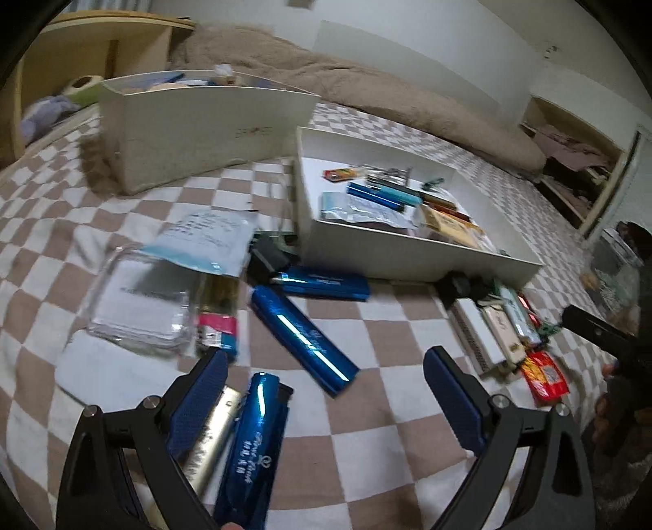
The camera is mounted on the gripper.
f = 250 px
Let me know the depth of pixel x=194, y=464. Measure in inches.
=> 2.9
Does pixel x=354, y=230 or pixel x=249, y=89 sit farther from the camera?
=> pixel x=249, y=89
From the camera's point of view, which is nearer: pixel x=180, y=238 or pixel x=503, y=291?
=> pixel x=180, y=238
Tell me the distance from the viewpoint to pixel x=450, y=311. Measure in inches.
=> 7.7
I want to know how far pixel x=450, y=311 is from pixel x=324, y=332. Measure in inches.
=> 4.6
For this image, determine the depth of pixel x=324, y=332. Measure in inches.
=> 6.2
